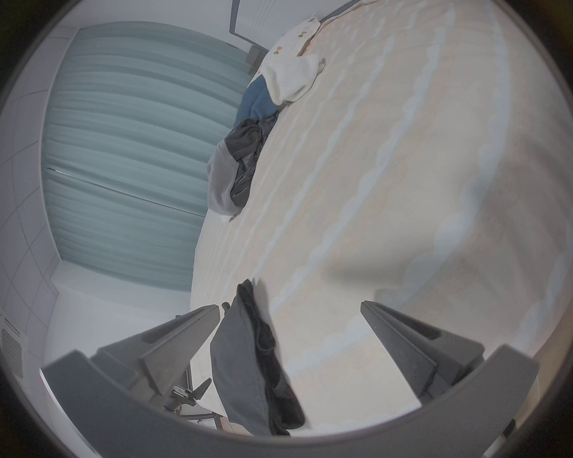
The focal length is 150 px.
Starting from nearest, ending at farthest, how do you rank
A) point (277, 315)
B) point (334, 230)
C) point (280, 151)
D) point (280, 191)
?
point (334, 230) → point (277, 315) → point (280, 191) → point (280, 151)

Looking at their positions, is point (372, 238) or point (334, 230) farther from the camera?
point (334, 230)

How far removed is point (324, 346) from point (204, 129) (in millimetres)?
1658

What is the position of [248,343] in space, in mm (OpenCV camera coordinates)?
(-48, 143, 165)

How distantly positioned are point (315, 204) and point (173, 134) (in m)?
1.63

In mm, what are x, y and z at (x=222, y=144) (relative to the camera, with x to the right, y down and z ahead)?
(-167, -224, 359)

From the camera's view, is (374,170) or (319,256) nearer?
(374,170)

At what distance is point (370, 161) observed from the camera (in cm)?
12.0

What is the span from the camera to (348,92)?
157 millimetres

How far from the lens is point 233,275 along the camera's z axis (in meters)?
0.33

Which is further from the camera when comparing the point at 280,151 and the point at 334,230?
the point at 280,151

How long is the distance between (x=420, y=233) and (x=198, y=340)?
14.5 cm

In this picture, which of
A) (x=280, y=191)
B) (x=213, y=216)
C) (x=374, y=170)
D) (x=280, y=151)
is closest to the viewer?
(x=374, y=170)

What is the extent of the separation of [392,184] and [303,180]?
0.12 meters

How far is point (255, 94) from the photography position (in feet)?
1.00

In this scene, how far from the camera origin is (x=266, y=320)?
0.631 ft

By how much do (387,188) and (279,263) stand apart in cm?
14.9

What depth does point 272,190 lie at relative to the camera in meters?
0.27

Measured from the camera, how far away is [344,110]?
0.521 feet

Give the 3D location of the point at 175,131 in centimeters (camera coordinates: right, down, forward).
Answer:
(-100.6, -89.0, 106.7)

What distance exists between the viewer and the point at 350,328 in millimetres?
100

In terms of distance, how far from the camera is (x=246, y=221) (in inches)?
13.53

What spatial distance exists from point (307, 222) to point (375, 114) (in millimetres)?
137
